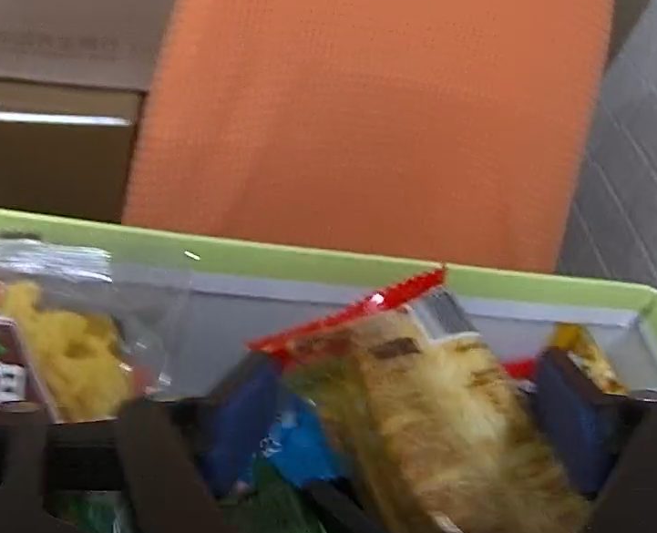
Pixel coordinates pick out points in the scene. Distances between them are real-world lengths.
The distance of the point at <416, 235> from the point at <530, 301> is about 0.34 m.
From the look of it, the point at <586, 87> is 0.53 m from the camera.
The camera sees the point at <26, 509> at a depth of 0.07 m.
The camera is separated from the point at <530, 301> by 0.22 m.
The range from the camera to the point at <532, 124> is 0.53 m.
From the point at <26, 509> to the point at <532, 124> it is 0.52 m.
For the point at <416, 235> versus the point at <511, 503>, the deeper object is the point at <416, 235>.
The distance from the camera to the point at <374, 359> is 0.15 m.
